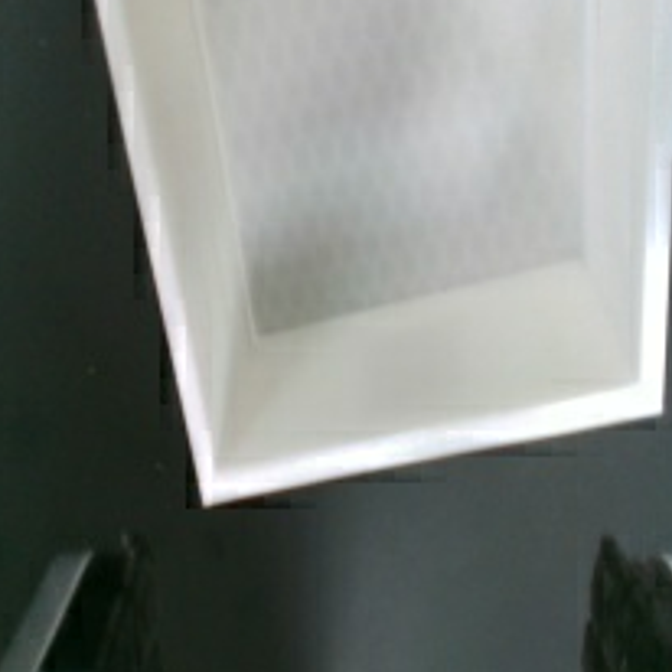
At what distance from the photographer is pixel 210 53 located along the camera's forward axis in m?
0.14

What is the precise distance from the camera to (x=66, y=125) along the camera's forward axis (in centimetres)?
14.9

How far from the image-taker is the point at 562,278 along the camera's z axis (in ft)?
0.46

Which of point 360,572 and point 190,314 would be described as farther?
point 360,572

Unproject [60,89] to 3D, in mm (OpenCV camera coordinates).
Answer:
(-77, -39, 146)

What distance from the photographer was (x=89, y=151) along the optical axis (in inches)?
5.91

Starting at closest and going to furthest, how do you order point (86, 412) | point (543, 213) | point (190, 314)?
point (190, 314) < point (543, 213) < point (86, 412)

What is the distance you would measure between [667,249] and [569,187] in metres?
0.04

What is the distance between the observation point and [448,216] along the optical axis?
14.4 cm

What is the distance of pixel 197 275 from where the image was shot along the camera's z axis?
12.0 centimetres

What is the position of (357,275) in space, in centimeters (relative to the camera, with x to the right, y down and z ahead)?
(0.6, -1.0, 15.0)

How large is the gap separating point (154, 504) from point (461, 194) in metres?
0.12

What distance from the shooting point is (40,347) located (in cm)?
16.9

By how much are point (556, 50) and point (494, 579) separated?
0.327ft

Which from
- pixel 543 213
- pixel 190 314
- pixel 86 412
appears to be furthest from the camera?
pixel 86 412

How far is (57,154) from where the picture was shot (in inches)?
5.95

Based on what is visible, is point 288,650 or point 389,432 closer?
point 389,432

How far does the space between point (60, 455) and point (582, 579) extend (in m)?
0.18

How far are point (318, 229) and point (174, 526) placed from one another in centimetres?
8.3

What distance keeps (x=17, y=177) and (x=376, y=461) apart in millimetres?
117

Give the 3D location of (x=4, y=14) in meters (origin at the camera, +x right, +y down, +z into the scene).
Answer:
(-0.090, -0.049, 0.142)

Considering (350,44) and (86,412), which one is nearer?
(350,44)

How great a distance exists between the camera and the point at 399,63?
0.441ft
